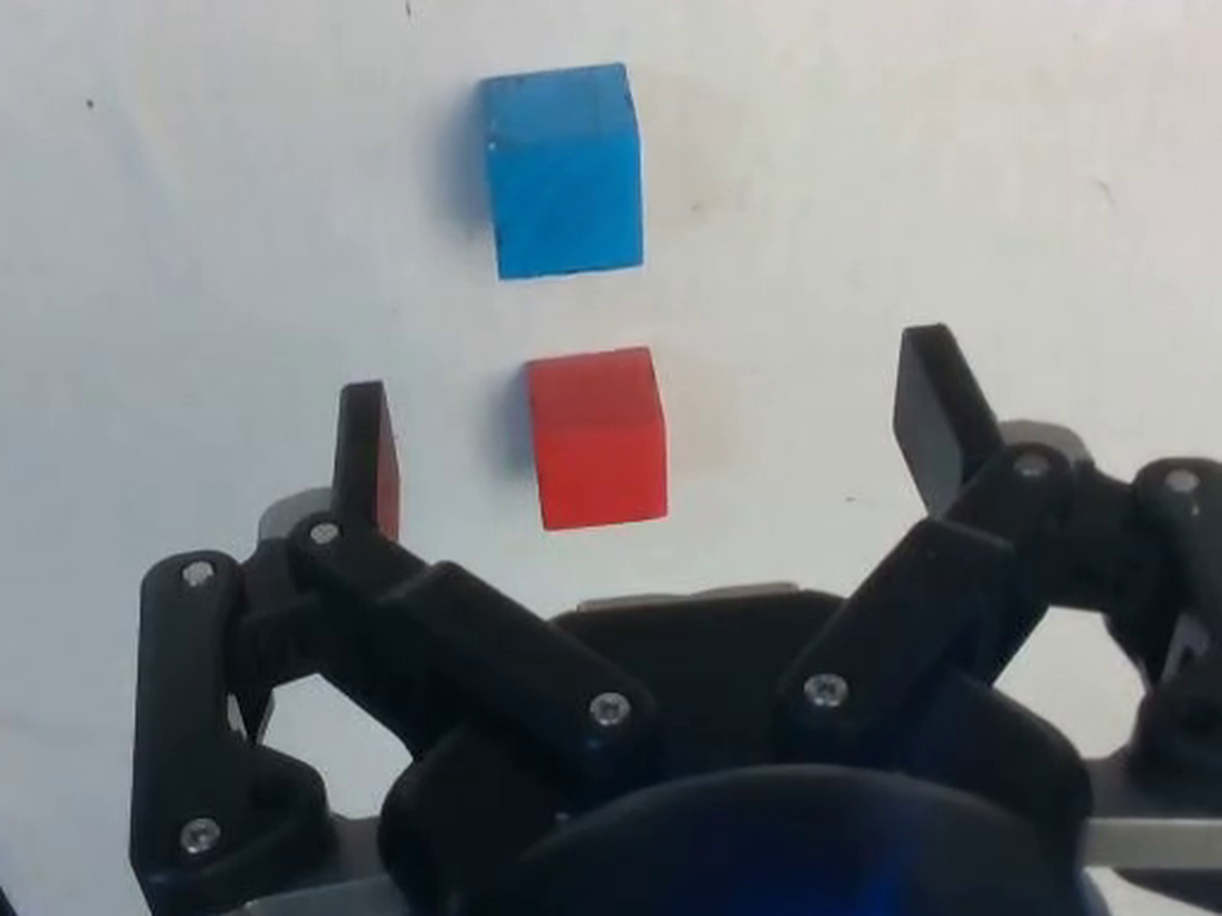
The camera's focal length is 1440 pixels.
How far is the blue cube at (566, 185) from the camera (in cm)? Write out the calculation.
Physical size ≈ 6.5 cm
Edges: (554, 73), (576, 271)
Size in pixels = √((576 - 554)² + (271 - 73)²) = 199 px
Distance from the camera = focal length × physical size / size in pixels = 1440 × 6.5 / 199 = 47.0 cm
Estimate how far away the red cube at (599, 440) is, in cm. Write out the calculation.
Physical size ≈ 6.6 cm
Edges: (590, 355), (608, 522)
Size in pixels = √((608 - 590)² + (522 - 355)²) = 168 px
Distance from the camera = focal length × physical size / size in pixels = 1440 × 6.6 / 168 = 56.6 cm
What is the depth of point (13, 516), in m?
0.62
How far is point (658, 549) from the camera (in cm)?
64.3
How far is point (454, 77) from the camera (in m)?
0.49
